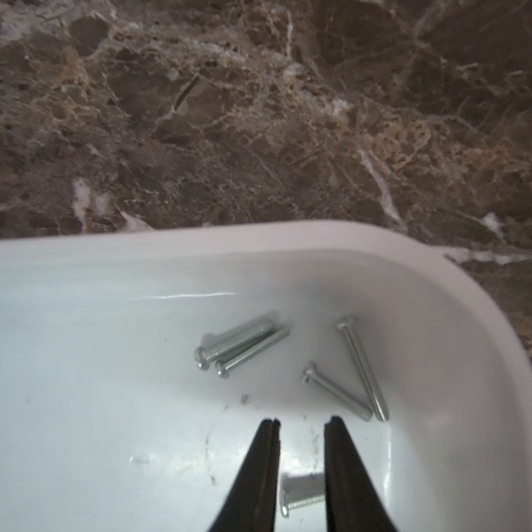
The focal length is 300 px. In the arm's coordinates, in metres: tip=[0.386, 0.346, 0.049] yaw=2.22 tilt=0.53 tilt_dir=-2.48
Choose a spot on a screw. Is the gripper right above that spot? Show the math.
Screw: at (313, 377)
Where the gripper would land: (298, 399)
Error right in the picture ≈ 0.006 m
Error up in the picture ≈ 0.009 m
Picture right, in the arm's axes = (cos(yaw), sin(yaw)) = (cos(2.22), sin(2.22)) = (-0.605, 0.797)
Picture up, in the arm's axes = (-sin(yaw), cos(yaw)) = (-0.797, -0.605)
Move = error right × picture right + error up × picture up = 0.006 × (-0.605, 0.797) + 0.009 × (-0.797, -0.605) = (-0.011, -0.001) m
Target = tip + move = (0.386, 0.346) + (-0.011, -0.001) = (0.375, 0.345) m
Distance to move = √((-0.011)² + (-0.001)²) = 0.011 m
Lined up (within 0.02 m)? 0.011 < 0.02, so yes
